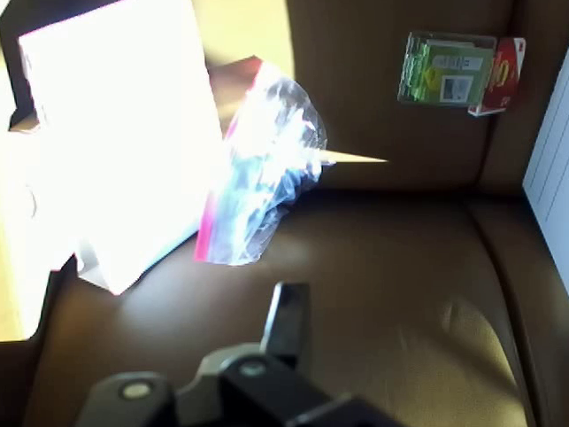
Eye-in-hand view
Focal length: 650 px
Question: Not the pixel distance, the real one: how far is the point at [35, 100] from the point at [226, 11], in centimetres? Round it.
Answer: 27 centimetres.

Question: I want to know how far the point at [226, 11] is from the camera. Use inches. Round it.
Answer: 33 inches.

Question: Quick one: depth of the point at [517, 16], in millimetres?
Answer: 867 millimetres.

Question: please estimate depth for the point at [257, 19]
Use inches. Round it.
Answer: 33 inches.

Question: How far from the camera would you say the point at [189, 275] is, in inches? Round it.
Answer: 33 inches.

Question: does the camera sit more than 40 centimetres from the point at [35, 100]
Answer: Yes.

